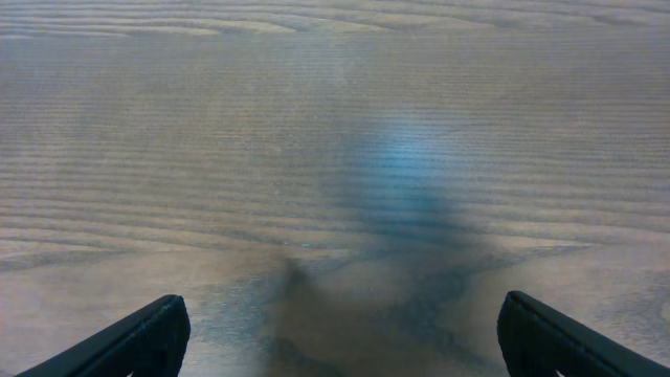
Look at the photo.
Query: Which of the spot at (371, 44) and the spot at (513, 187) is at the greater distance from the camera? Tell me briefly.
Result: That's the spot at (371, 44).
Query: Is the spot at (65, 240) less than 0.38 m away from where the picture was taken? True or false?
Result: true
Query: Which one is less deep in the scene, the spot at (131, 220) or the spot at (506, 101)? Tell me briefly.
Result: I'd say the spot at (131, 220).
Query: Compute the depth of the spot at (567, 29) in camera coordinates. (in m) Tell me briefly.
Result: Roughly 0.262 m.
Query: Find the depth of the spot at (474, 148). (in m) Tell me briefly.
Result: About 0.212 m from the camera.
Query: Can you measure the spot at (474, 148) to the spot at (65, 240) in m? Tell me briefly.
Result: About 0.246 m, straight-line.
